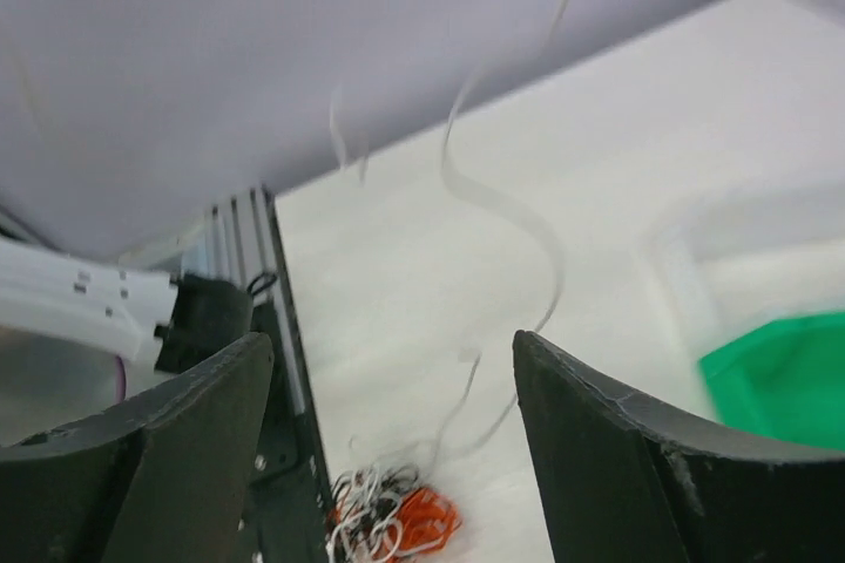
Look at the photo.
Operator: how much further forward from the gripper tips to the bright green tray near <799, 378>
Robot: 4.0in
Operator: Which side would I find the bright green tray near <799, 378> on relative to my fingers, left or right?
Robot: right
